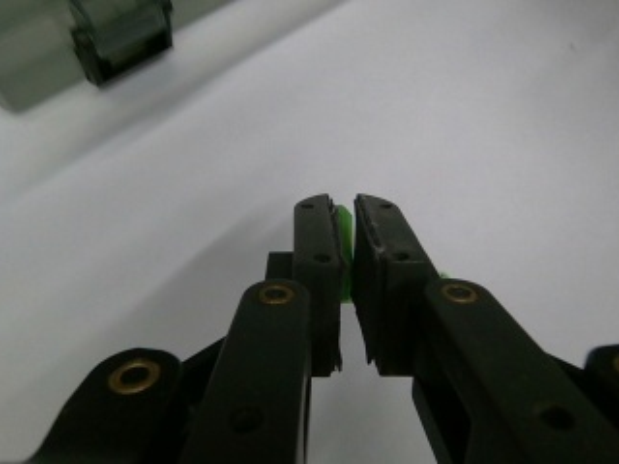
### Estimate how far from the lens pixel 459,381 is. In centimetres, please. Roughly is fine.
The camera is 6 centimetres from pixel 459,381.

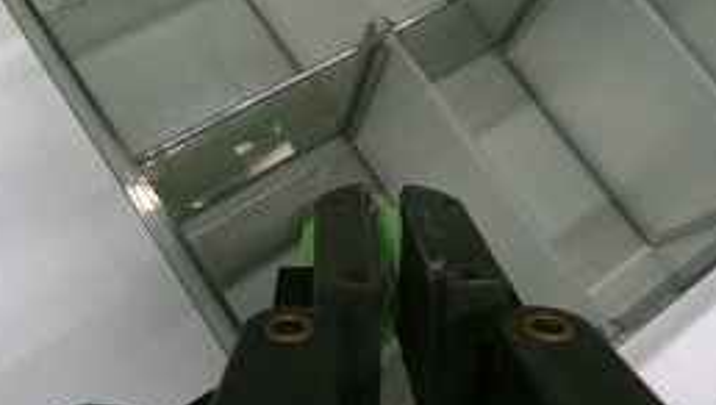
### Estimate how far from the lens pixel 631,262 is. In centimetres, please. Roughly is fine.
The camera is 14 centimetres from pixel 631,262.

